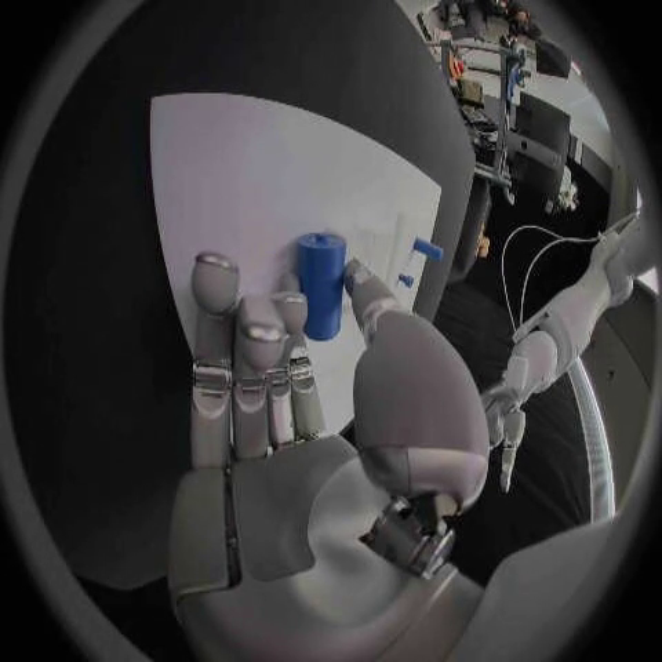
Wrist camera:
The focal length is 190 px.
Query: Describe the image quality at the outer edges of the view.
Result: Dark, with fisheye distortion
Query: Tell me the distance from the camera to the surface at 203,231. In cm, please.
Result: About 8 centimetres.
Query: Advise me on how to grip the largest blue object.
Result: Close the thumb and fingers around its sides with gentle, even pressure so it doesn't slip or roll.
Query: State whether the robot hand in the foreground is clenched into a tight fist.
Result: No, it is not in a tight fist; its fingers are partly extended.
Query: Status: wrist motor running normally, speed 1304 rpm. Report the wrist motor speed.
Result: The wrist motor speed is 1304 rpm.
